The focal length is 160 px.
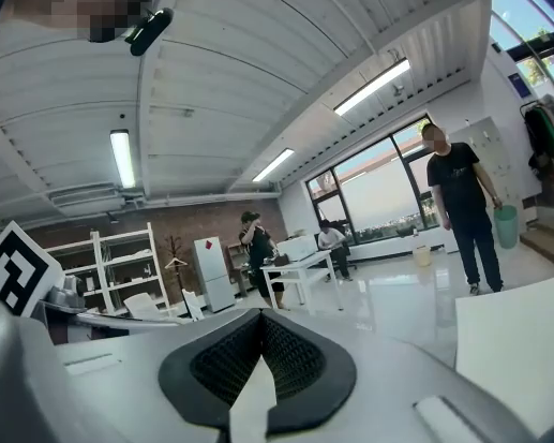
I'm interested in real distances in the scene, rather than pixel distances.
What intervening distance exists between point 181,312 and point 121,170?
2.873 metres

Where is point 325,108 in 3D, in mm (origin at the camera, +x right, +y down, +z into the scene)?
(803, -1818, 2305)

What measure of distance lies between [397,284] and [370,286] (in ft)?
1.315

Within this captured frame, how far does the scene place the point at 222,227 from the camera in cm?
387.5

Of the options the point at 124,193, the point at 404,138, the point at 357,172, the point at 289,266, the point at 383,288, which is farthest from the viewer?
the point at 357,172

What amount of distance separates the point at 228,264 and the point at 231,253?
0.271 m

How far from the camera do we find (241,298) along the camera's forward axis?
3.361 metres

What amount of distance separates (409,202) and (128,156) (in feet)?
15.584

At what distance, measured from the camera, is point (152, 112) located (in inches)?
53.44

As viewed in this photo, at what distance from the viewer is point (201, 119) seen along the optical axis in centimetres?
181.1

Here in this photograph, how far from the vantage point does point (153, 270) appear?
8.597ft

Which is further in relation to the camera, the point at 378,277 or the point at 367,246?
the point at 367,246

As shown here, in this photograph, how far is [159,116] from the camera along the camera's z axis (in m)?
1.457

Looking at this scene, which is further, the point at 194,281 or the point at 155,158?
the point at 194,281

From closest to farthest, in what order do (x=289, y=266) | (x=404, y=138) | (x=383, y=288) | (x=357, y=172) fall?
(x=289, y=266) < (x=383, y=288) < (x=404, y=138) < (x=357, y=172)

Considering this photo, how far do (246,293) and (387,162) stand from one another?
433.5cm

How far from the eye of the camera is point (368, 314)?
151.0cm

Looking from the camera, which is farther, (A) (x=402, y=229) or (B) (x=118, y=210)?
(A) (x=402, y=229)

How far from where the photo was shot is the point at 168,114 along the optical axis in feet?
4.920

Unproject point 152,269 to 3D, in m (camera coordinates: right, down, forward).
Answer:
(-2.454, 0.952, 2.606)

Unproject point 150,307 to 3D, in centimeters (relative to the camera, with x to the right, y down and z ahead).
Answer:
(-169.3, 116.0, 164.9)

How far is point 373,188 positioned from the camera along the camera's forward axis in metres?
3.434

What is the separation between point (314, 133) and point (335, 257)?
2.449 metres
